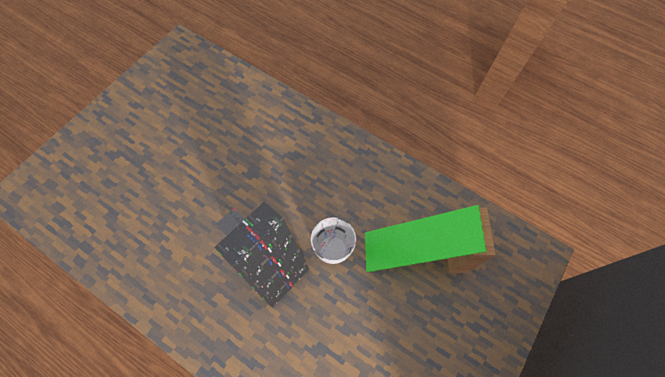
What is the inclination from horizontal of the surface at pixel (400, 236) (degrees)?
41 degrees
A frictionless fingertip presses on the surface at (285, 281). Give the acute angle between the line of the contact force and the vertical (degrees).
78 degrees
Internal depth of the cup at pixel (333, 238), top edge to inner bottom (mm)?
77 mm
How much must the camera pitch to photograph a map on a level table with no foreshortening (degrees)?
24 degrees
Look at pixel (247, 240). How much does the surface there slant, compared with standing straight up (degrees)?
78 degrees
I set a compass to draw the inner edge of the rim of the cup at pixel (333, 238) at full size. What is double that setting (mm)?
84 mm
